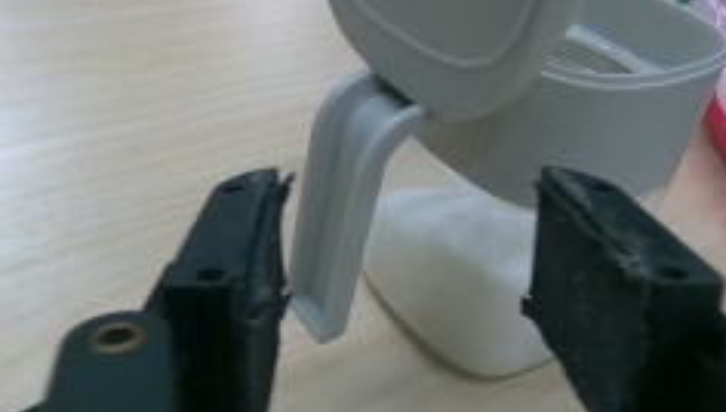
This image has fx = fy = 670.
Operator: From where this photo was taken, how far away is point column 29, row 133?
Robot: 27.7 centimeters
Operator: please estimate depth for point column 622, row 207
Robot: 9.1 centimeters
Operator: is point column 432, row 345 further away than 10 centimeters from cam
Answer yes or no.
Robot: yes
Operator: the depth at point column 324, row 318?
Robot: 17.6 centimeters
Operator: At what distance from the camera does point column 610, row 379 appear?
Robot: 8.2 centimeters
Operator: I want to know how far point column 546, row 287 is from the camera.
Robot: 10.3 centimeters
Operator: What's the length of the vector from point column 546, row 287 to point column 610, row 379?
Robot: 2.2 centimeters
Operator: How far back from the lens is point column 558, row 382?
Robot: 21.2 centimeters
